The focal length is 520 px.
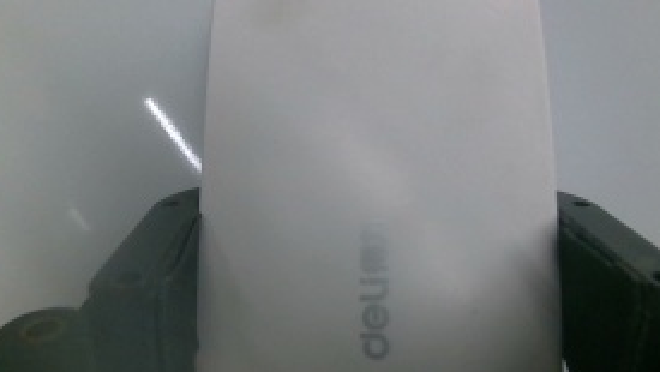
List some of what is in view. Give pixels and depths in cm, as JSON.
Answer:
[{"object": "eraser", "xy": [378, 238], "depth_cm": 8.5}]

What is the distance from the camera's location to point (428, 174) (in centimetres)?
8.7

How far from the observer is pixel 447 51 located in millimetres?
92

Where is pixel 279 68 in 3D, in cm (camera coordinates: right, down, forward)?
(-0.9, -2.1, 9.1)

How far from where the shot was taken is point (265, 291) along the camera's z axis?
8.4cm

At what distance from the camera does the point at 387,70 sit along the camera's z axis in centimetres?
9.1

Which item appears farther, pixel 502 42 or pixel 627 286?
pixel 502 42

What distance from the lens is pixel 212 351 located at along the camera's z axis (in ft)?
0.28

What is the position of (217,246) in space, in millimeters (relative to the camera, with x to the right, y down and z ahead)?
(-19, 10, 87)

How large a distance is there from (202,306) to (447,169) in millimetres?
46

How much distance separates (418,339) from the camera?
0.08m

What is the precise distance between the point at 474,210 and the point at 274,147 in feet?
0.11

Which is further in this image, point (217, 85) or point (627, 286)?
point (217, 85)

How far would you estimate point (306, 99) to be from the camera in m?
0.09

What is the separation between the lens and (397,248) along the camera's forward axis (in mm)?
84
